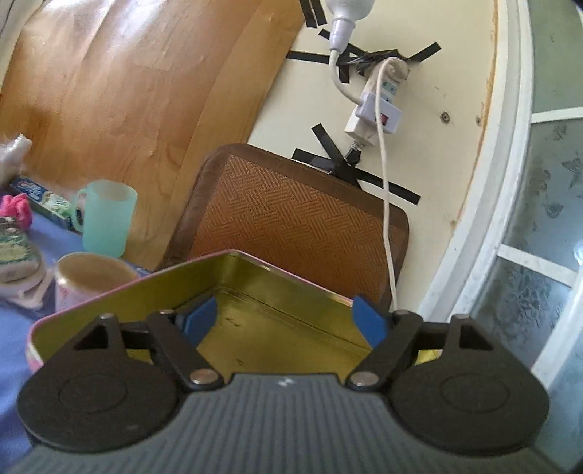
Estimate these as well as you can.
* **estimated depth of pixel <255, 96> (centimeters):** 43.1
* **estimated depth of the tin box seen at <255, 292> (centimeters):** 34.5
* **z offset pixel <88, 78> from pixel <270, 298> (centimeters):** 6.3
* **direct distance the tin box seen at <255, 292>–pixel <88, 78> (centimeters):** 57.8
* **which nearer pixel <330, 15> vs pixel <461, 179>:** pixel <330, 15>
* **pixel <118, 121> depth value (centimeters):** 42.9
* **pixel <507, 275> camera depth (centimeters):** 35.7
